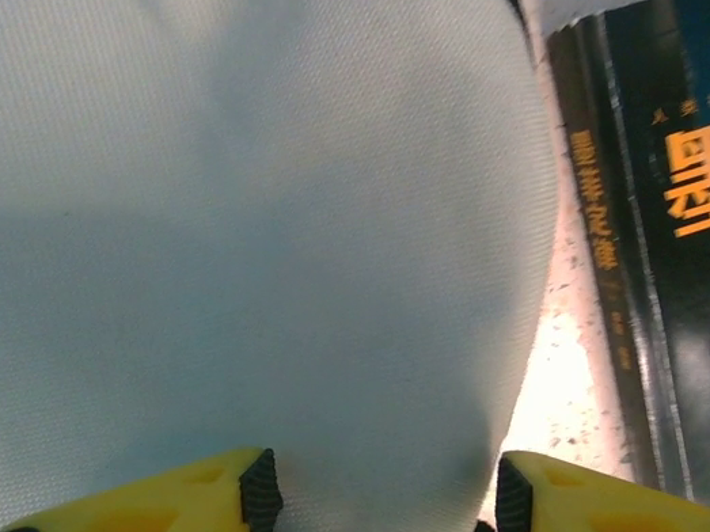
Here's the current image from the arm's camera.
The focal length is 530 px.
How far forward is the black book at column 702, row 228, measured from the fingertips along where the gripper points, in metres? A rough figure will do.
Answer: approx. 0.07 metres
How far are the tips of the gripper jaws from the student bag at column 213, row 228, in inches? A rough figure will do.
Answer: approx. 2 inches
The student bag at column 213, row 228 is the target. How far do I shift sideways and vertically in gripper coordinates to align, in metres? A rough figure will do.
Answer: left: 0.03 metres / up: 0.04 metres
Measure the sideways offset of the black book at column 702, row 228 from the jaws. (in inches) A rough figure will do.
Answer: right: 3 inches
